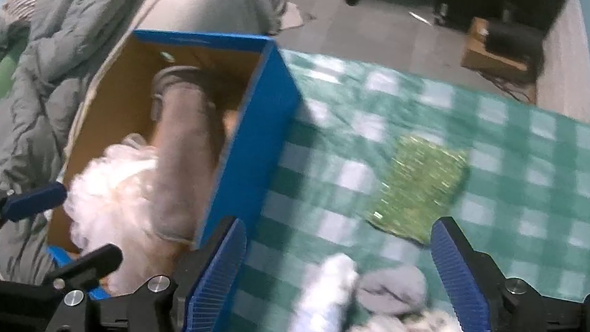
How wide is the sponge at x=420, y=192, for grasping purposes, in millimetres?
75mm.
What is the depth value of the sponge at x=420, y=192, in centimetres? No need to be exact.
31cm.
